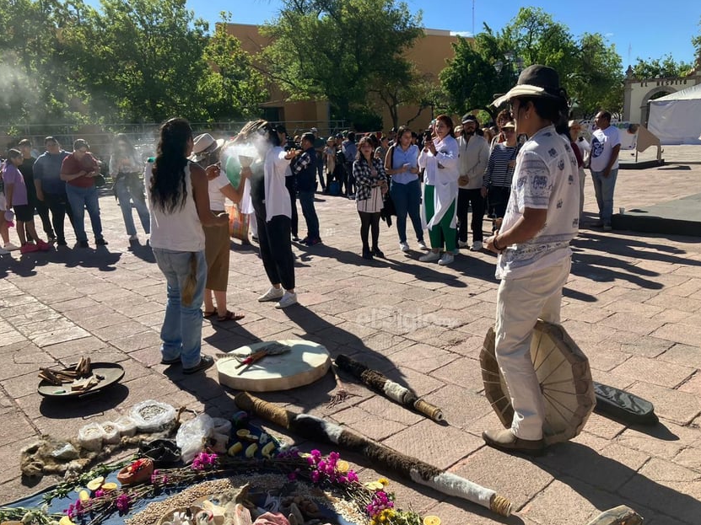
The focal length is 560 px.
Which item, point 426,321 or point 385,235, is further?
point 385,235

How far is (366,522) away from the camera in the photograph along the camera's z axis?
8.21 ft

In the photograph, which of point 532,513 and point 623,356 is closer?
point 532,513

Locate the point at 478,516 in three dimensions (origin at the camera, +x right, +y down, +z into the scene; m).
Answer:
(0.58, 1.16, 2.55)

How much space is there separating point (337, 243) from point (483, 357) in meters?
6.14

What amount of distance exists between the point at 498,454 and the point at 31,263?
8030 millimetres

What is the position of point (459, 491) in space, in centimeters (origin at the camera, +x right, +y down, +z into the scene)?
(51, 108, 264)

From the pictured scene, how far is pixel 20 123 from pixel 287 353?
25.9 m

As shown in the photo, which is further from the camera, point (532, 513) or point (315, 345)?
point (315, 345)

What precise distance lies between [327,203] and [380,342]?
31.7 feet

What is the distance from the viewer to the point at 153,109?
86.1 ft

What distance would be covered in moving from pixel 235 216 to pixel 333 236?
1.71 m

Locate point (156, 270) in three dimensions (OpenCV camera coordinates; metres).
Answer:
(-2.70, 0.11, 7.81)

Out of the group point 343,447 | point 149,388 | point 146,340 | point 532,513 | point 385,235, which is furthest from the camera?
point 385,235

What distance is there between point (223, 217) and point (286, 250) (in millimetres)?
1335

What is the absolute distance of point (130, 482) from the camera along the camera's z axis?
2878 mm

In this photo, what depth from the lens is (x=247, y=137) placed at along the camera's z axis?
546 cm

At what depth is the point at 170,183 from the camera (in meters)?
3.95

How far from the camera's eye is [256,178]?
225 inches

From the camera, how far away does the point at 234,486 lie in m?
2.81

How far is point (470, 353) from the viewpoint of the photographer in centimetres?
442

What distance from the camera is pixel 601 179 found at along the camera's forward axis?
28.5ft

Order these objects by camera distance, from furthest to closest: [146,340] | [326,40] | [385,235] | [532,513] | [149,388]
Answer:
[326,40], [385,235], [146,340], [149,388], [532,513]
